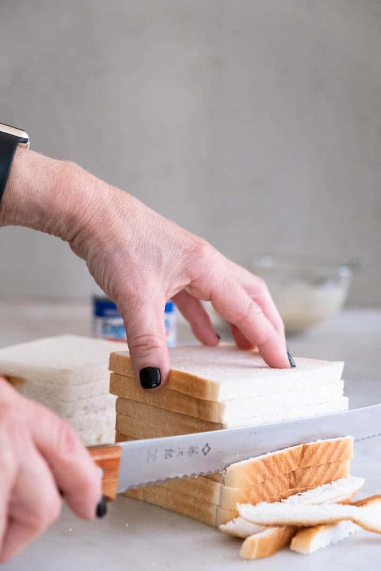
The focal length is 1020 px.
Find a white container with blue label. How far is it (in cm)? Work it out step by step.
Pixel: (116, 324)
Opposite edges: (92, 317), (176, 325)
Apparent size = sqrt((176 - 92)^2 + (325 - 317)^2) = 84 px
True size: about 7.8 cm
Distance from the camera = focal length * true size / apparent size = 1020 * 7.8 / 84 = 94.7 cm
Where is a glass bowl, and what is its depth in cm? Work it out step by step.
Pixel: (305, 287)
Opposite edges: (243, 264), (347, 294)
Apparent size = sqrt((347 - 243)^2 + (294 - 264)^2) = 108 px
True size: about 11.9 cm
Distance from the camera = focal length * true size / apparent size = 1020 * 11.9 / 108 = 112.4 cm
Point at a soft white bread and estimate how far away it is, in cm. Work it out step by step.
Pixel: (232, 372)
Opposite edges: (109, 367), (338, 377)
Apparent size = sqrt((338 - 109)^2 + (377 - 367)^2) = 229 px
True size: about 14.3 cm
Distance from the camera = focal length * true size / apparent size = 1020 * 14.3 / 229 = 63.7 cm
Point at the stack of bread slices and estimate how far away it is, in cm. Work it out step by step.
Pixel: (232, 406)
Opposite edges: (117, 411), (351, 438)
Apparent size = sqrt((351 - 117)^2 + (438 - 411)^2) = 236 px
True size: about 14.3 cm
Distance from the camera = focal length * true size / apparent size = 1020 * 14.3 / 236 = 61.8 cm
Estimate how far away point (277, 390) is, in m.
0.625
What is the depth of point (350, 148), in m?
1.409
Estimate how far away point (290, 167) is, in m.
1.428
